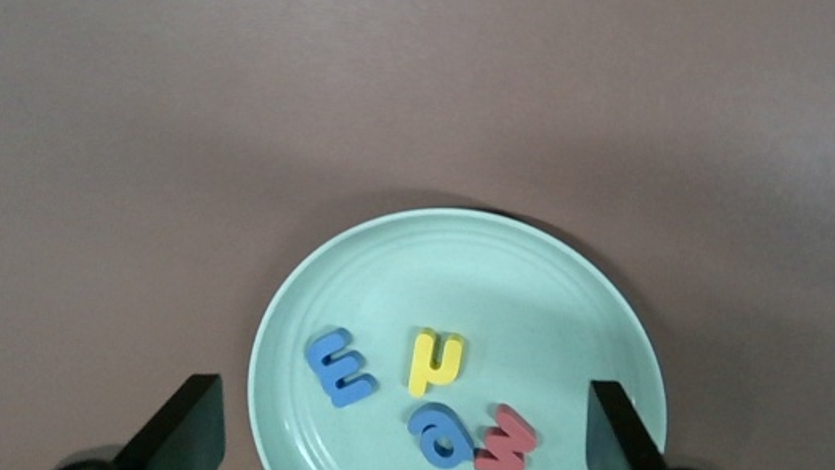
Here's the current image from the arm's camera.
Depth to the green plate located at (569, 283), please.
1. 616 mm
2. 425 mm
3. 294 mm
3
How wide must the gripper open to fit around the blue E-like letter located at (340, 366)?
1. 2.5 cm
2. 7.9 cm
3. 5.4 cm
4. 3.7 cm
1
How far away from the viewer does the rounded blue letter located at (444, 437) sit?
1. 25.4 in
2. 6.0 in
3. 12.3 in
3
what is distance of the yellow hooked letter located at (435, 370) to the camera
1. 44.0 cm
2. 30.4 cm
2
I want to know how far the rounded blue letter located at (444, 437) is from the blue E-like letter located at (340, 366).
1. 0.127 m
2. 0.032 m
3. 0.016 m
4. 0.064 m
4
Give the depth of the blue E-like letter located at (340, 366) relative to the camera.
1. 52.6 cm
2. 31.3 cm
2
